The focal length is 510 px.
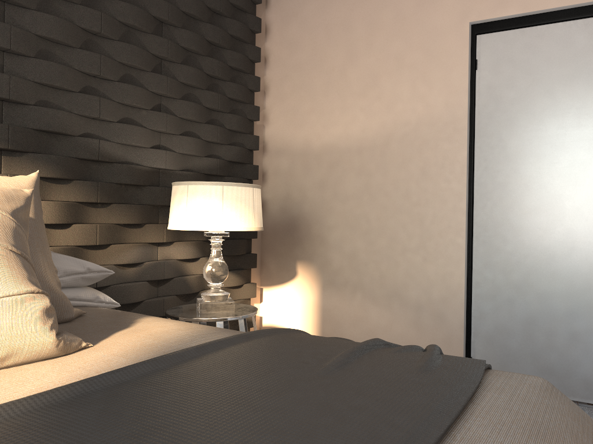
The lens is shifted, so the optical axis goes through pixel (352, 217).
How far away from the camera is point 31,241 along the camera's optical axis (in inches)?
57.1

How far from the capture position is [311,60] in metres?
3.45

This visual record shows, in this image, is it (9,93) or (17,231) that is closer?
(17,231)

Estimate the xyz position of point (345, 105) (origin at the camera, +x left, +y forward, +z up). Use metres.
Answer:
(0.05, 3.32, 0.73)

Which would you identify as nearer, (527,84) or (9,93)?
(9,93)

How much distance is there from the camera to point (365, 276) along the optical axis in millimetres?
3235

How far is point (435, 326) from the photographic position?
3010 mm

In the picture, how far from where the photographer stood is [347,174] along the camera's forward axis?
3.30m

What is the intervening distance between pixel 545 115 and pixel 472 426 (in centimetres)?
227

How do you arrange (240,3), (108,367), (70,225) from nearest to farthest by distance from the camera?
(108,367) → (70,225) → (240,3)

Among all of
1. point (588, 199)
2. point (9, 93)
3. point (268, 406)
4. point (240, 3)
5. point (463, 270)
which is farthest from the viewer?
point (240, 3)

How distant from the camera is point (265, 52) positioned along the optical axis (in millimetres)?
3633

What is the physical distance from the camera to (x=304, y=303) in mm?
3450

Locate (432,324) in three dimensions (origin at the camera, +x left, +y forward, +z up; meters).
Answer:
(-0.47, 3.02, -0.64)

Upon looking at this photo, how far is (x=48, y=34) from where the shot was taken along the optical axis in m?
2.17

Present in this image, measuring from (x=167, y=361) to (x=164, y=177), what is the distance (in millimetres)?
1926

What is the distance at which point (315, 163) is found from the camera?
11.2ft

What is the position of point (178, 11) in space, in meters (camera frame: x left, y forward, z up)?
(0.96, 2.81, 1.13)

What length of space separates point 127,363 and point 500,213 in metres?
2.25

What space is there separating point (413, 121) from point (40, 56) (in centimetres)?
193

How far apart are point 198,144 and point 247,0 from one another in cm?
108

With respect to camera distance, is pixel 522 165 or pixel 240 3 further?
pixel 240 3

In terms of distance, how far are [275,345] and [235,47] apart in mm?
2543
